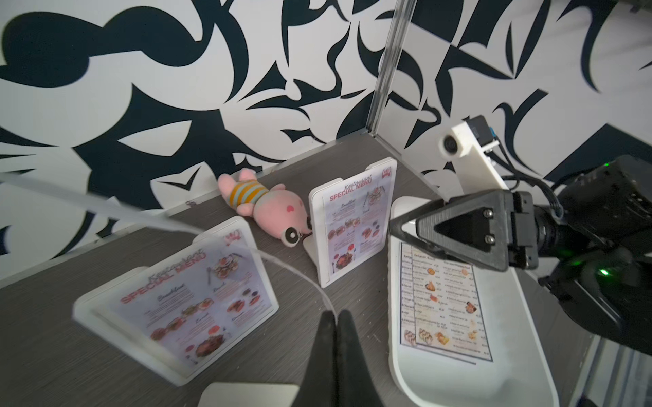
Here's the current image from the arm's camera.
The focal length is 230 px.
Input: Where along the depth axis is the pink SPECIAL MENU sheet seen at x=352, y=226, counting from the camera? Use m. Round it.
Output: The depth is 0.41 meters.
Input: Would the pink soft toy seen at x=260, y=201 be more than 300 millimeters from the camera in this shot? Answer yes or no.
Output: yes
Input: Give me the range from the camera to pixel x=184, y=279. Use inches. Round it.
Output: It's roughly 10 inches from the lens.
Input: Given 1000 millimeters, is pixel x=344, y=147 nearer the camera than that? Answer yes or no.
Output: yes
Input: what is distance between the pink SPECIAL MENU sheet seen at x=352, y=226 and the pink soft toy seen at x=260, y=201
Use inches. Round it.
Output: That's roughly 8 inches.
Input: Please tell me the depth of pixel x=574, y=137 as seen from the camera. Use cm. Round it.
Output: That's 43 centimeters.
